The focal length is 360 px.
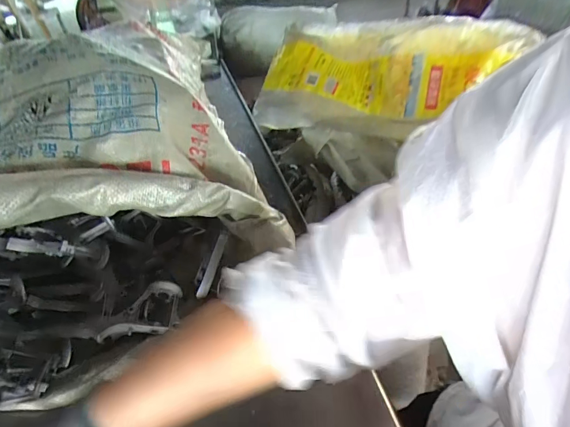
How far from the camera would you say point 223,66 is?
1080 mm

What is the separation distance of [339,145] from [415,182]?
0.706m

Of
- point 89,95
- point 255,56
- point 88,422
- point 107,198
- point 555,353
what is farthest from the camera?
point 255,56

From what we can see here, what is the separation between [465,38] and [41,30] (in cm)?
196.9

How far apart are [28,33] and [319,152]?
1.862 metres

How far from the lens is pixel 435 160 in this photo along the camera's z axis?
8.37 inches

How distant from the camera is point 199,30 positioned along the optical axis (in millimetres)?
1467

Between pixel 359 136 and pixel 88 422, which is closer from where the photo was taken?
pixel 88 422

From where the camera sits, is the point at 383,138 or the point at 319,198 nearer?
the point at 383,138

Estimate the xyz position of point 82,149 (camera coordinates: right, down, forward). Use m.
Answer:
(-0.219, -0.069, 0.390)

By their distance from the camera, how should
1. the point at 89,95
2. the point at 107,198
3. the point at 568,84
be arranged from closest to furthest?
the point at 568,84
the point at 107,198
the point at 89,95

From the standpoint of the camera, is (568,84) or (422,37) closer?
(568,84)

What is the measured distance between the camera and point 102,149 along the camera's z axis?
39.4 centimetres

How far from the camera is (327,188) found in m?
0.991

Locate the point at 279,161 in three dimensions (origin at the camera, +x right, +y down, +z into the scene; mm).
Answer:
(-15, -149, 1033)

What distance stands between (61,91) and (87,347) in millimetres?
290

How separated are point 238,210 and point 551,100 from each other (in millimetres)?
299

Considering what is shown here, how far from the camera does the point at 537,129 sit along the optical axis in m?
0.168

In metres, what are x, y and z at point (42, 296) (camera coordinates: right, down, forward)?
(-0.292, 0.100, 0.435)

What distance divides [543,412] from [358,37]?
34.13 inches

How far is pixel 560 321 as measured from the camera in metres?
0.177

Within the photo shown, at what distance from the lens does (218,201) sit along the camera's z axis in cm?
39.1

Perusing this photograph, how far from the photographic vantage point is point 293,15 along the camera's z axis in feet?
4.262
